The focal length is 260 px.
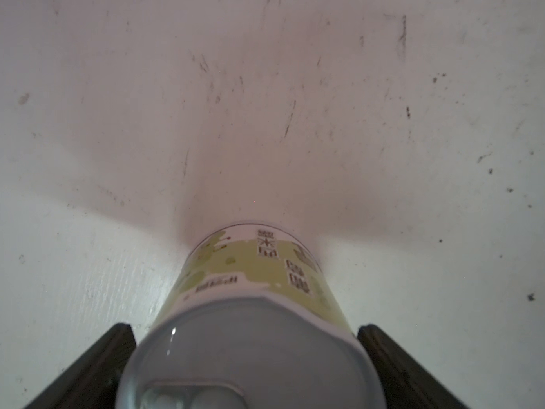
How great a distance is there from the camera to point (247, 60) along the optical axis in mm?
113

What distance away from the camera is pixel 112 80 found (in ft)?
0.358

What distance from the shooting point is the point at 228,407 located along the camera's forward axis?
0.252 ft

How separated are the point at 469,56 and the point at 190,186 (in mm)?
134

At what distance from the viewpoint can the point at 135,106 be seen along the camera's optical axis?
0.112 metres

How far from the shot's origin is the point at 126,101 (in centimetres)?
11.1

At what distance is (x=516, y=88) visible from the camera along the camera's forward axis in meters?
0.124

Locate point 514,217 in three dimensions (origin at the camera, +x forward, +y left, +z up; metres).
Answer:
(0.137, -0.112, -0.005)

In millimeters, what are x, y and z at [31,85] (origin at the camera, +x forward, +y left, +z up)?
(106, 110, 51)

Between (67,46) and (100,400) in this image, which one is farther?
(67,46)

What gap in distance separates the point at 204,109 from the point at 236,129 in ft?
0.055

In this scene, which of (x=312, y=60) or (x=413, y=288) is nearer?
(x=312, y=60)

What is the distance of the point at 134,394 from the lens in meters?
0.074

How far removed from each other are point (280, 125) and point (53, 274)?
135mm

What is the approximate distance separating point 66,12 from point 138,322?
14.2 cm

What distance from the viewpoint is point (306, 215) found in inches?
5.09

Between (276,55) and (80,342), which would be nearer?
(276,55)

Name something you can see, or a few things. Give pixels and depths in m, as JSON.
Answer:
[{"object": "can", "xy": [257, 277], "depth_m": 0.078}]
